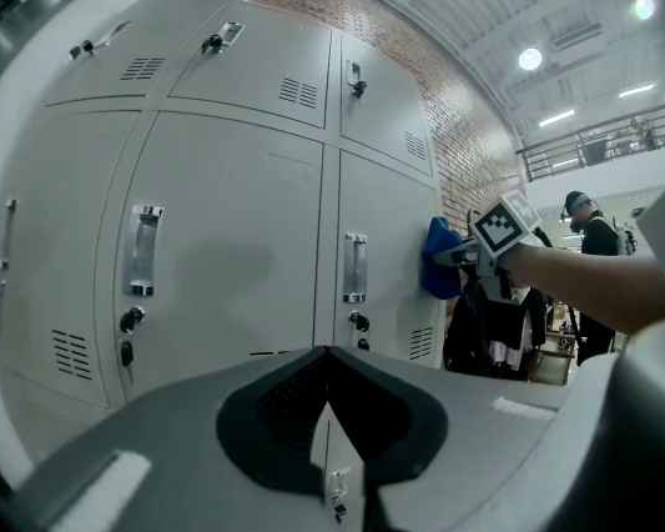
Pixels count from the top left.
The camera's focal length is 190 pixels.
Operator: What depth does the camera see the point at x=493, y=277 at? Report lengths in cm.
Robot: 24.5 cm.
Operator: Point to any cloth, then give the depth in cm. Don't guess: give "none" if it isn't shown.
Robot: x=438, y=277, 34.6 cm
